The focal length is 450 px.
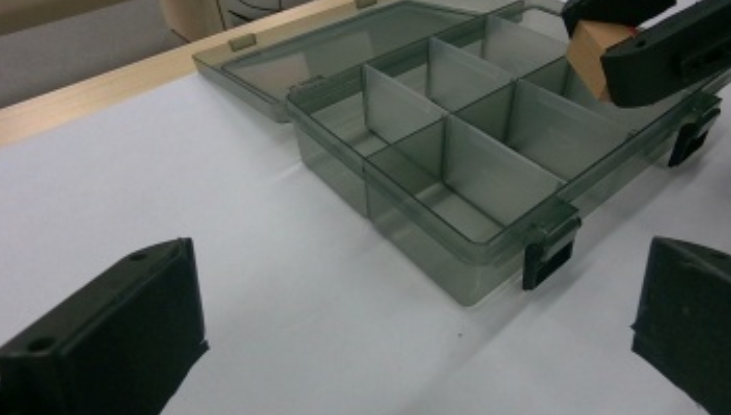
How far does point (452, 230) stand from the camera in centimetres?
15.6

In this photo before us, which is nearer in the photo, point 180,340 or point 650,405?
point 180,340

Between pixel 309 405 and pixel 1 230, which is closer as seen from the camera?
pixel 309 405

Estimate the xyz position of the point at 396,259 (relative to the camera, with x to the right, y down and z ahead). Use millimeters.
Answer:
(14, 23, 202)

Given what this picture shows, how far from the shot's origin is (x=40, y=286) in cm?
20.4

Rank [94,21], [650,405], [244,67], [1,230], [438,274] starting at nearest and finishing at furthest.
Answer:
[650,405]
[438,274]
[1,230]
[244,67]
[94,21]

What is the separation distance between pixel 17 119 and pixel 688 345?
423 millimetres

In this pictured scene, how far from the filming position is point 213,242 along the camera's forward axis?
217 mm

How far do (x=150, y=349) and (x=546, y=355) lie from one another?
0.142 metres

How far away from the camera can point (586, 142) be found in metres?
0.209

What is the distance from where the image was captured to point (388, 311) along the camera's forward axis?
0.604 feet

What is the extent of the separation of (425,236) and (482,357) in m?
0.051

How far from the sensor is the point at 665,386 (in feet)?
0.506

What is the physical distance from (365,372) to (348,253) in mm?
58

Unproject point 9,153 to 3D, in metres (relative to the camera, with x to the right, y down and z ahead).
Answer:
(-0.212, -0.032, 0.278)

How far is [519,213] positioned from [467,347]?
0.064 metres

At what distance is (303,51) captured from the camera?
1.139 feet

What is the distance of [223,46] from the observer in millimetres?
340

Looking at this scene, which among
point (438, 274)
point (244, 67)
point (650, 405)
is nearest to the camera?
point (650, 405)

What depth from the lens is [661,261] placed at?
0.234ft

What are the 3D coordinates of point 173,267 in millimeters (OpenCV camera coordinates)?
(-32, 10, 76)

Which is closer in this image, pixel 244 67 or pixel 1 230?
pixel 1 230

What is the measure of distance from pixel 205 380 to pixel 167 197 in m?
0.111
